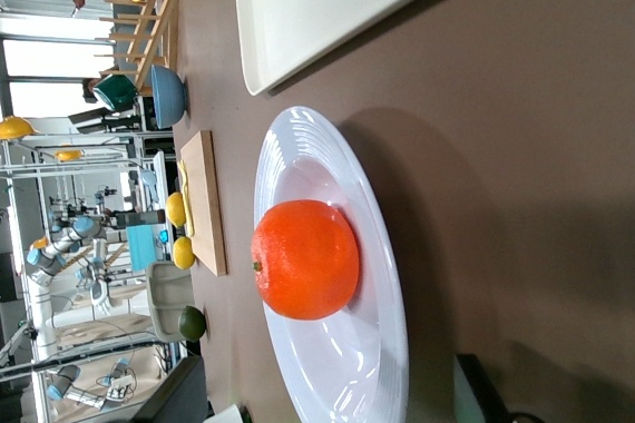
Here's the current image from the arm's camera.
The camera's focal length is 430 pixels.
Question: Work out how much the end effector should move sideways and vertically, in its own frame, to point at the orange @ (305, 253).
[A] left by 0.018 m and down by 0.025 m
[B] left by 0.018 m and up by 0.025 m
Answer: [B] left by 0.018 m and up by 0.025 m

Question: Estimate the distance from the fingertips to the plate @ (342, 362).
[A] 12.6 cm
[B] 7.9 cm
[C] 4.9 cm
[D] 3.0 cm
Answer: [A] 12.6 cm

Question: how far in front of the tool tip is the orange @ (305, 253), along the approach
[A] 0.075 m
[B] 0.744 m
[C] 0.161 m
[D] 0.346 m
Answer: [A] 0.075 m

